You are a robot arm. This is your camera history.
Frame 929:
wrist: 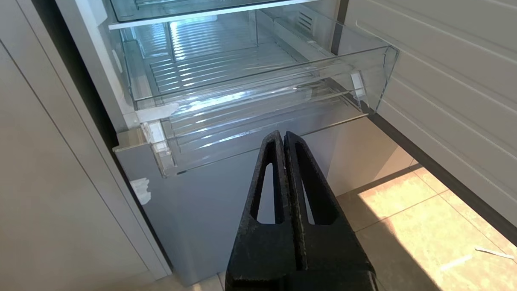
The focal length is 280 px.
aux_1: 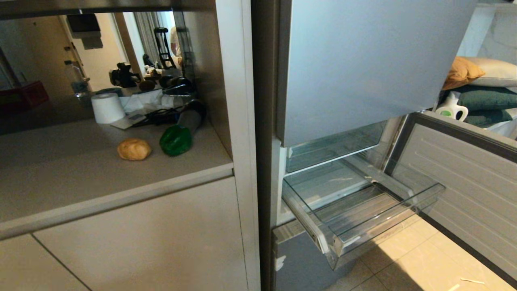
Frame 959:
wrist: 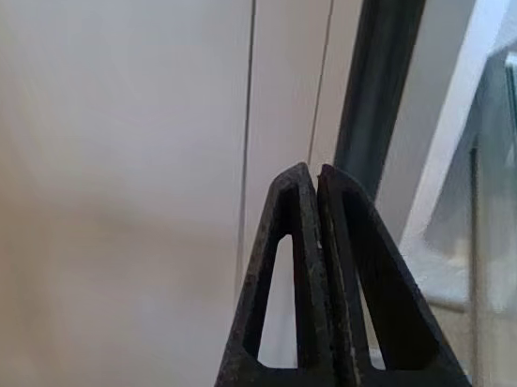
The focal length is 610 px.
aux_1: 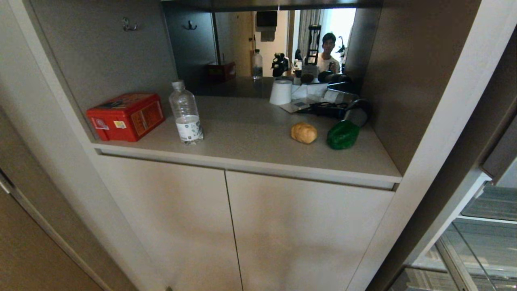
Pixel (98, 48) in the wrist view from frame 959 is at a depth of 47.4 centimetres.
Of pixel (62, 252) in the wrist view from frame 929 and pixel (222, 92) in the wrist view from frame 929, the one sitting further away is pixel (62, 252) in the wrist view from frame 929.
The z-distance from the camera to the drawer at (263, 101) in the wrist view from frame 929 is 46.3 centimetres.
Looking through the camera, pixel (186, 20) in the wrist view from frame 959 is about 44.1 centimetres away.
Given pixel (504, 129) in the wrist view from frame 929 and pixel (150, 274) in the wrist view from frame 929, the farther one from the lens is pixel (150, 274) in the wrist view from frame 929.
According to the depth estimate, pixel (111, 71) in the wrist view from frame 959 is 48.5 centimetres from the camera.
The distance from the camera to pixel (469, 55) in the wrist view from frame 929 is 39.3 centimetres.
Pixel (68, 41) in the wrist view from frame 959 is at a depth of 47.4 centimetres.
